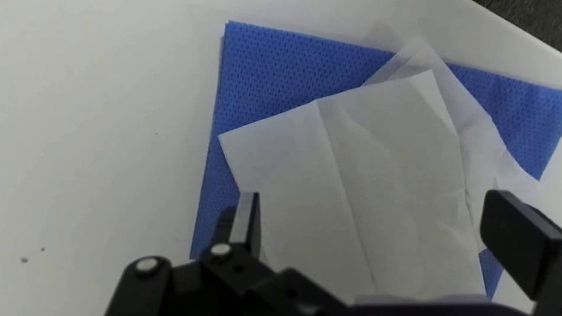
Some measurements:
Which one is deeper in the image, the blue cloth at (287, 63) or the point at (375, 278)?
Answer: the point at (375, 278)
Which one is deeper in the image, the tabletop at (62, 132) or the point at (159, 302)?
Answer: the tabletop at (62, 132)
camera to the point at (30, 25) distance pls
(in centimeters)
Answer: 25.7 cm
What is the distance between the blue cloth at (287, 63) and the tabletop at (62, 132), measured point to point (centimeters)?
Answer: 16.3 cm
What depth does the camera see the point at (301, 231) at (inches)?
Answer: 12.2 in
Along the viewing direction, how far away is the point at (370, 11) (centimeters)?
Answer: 26.0 cm
